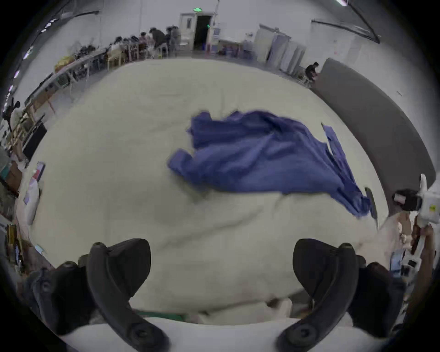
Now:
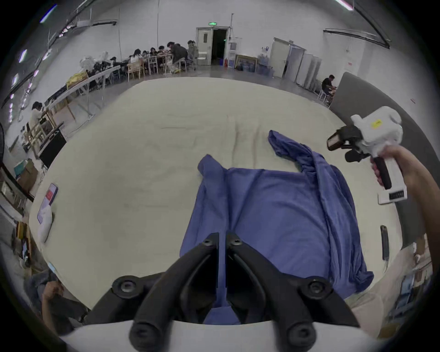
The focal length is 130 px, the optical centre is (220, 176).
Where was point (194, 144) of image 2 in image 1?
[186, 107]
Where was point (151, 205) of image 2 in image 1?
[148, 155]
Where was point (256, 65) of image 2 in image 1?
[239, 50]
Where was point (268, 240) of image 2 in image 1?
[264, 180]
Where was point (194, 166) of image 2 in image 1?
[188, 123]
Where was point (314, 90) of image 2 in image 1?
[297, 76]
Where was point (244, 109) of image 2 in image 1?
[230, 84]
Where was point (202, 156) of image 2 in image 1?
[195, 115]
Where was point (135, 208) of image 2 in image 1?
[132, 160]
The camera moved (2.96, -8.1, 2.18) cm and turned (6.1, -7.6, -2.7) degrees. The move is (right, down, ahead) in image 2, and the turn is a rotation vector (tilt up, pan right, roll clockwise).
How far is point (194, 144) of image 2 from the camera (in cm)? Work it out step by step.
Match in image 1: (186, 107)
Lens distortion: too large to triangulate
Depth by eye ≈ 35.6 cm
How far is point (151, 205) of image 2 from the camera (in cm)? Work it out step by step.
Match in image 1: (148, 155)
Lens distortion: too large to triangulate
Depth by eye ≈ 23.7 cm
